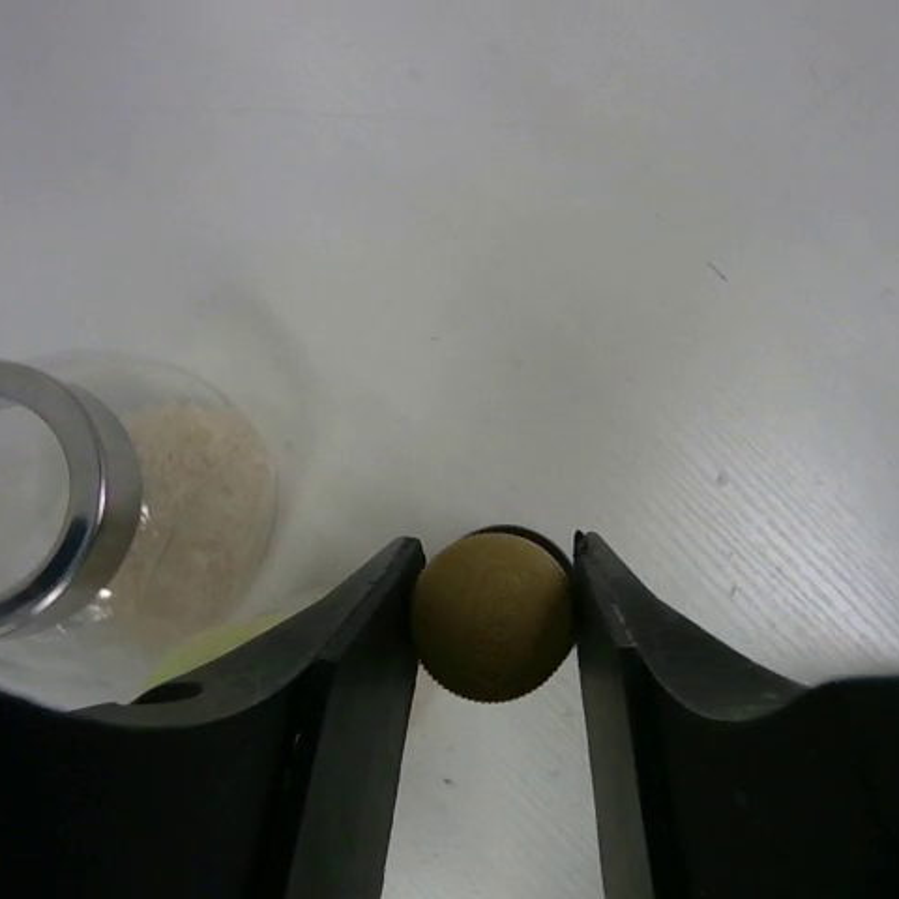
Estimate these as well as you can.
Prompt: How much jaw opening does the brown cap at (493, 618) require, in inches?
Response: 1.0 in

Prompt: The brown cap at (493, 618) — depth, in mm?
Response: Roughly 120 mm from the viewpoint.

